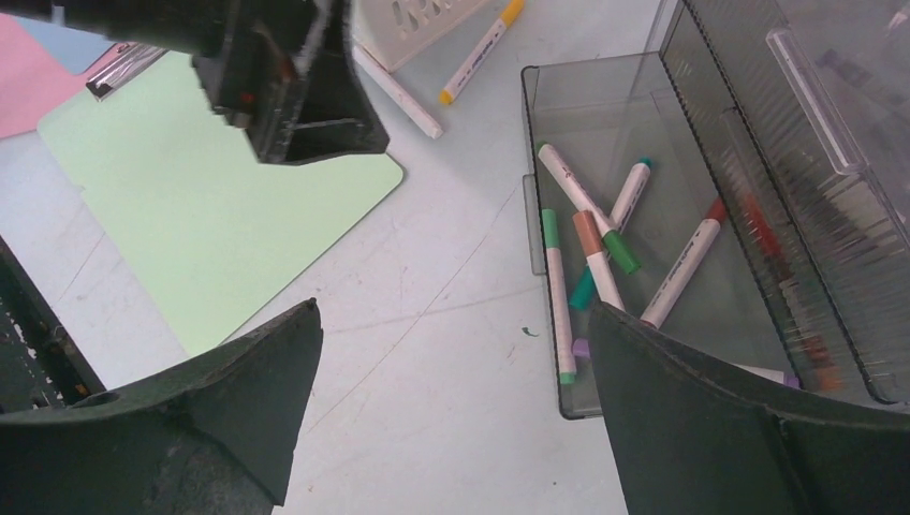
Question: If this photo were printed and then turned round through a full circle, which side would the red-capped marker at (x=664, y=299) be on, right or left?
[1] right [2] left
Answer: 1

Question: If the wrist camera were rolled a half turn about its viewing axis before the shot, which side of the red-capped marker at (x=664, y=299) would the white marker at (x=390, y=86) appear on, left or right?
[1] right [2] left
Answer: 1

